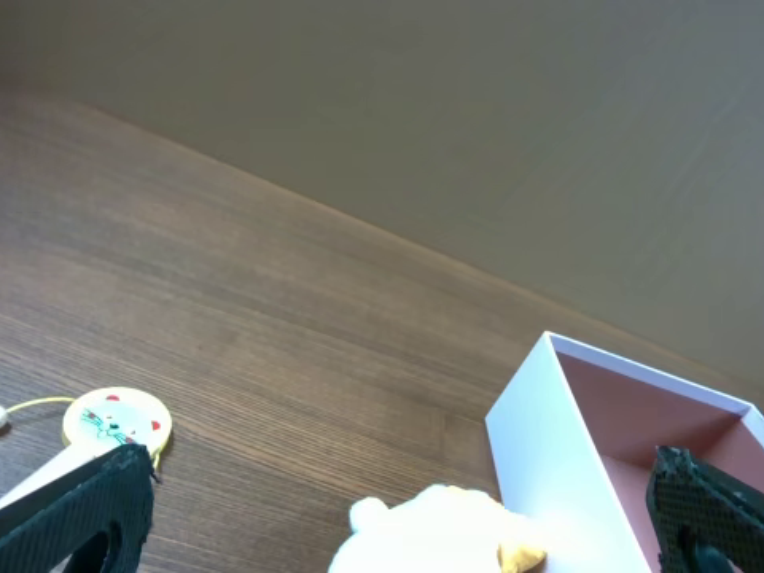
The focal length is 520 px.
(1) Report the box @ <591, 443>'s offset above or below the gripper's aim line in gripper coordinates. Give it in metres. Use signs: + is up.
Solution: -0.12
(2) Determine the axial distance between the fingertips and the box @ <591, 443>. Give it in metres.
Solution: 0.14
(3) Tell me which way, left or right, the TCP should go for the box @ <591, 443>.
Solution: right
